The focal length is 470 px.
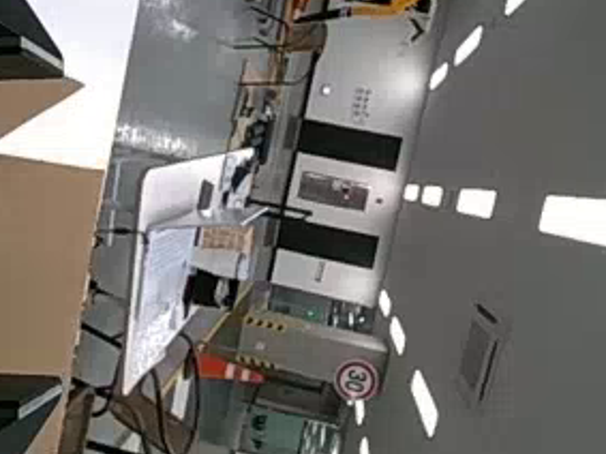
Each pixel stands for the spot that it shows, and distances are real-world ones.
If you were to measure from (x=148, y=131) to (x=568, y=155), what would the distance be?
2940 mm

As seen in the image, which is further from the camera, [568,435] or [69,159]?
[568,435]

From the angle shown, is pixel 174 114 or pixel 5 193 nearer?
pixel 5 193

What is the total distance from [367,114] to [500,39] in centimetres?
448.4

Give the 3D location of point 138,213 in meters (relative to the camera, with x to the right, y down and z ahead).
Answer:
(-0.379, -0.032, 1.044)

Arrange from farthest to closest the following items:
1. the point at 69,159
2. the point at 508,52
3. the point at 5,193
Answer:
the point at 508,52, the point at 69,159, the point at 5,193

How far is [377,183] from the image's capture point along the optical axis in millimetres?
10384

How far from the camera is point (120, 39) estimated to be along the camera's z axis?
58.5cm

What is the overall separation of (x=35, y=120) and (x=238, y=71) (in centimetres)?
411.7

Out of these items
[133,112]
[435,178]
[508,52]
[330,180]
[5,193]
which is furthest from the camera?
[330,180]

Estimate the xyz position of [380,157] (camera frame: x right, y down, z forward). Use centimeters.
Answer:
(167.8, -153.5, 1031.4)

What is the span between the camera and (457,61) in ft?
26.08

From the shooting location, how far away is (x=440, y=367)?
5.21 m

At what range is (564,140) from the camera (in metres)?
3.59

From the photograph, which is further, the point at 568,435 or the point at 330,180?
the point at 330,180

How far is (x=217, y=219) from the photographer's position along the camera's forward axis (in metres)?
1.19

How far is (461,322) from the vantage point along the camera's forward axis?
192.19 inches

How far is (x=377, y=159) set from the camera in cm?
1032.8

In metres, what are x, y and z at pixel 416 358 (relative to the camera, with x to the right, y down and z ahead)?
(1.511, 1.767, 6.294)

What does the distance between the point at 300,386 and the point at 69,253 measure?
12.23 m

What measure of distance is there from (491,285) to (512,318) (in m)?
0.64

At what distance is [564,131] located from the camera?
11.888 ft

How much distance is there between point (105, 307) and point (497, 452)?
2.95 meters
